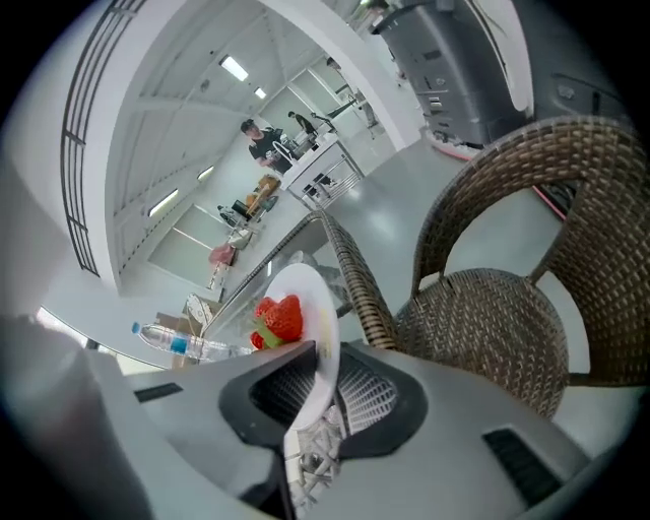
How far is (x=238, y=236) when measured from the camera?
13.548 feet

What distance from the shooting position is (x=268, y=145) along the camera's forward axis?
5.115 feet

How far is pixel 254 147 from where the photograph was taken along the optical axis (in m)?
1.557

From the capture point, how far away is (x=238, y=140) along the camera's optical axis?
3751 mm

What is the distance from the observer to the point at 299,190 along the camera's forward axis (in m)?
1.338

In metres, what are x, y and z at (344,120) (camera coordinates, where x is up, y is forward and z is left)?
(3.196, 2.686, -0.431)

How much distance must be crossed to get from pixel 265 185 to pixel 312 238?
18.298 ft

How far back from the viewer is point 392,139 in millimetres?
1160

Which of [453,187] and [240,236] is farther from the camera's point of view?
[240,236]

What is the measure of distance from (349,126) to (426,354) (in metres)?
4.162

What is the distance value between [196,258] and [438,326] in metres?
5.106

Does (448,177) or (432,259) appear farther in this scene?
(448,177)

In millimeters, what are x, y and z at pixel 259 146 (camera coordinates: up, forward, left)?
(1442, 1546, 816)

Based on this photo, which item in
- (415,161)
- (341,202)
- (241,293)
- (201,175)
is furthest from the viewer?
(201,175)

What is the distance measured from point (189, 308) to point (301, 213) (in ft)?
6.964

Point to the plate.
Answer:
(310, 324)

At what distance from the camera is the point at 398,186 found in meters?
0.960

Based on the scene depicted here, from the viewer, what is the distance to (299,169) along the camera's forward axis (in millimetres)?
1192
